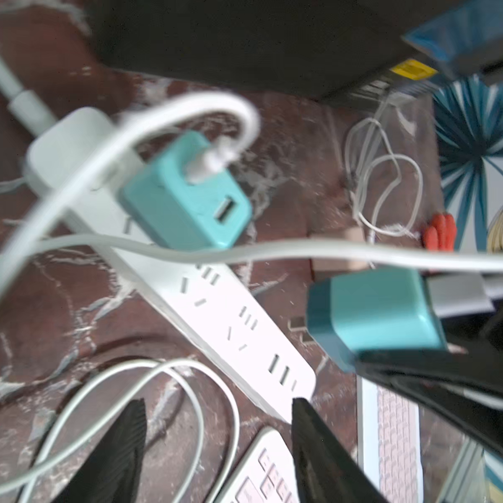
If you want to line up with the power strip at (233,312), is it a left or a right move? Answer in JSON. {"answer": "right"}
how far do I still have to push forward to be even with the power strip at (233,312)
(Unit: millimeters) Answer in JSON. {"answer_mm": 73}
